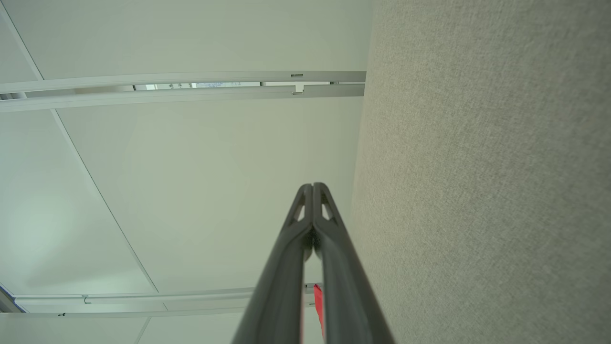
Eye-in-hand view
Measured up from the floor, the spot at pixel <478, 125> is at 0 millimeters.
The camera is 142 millimeters above the floor.
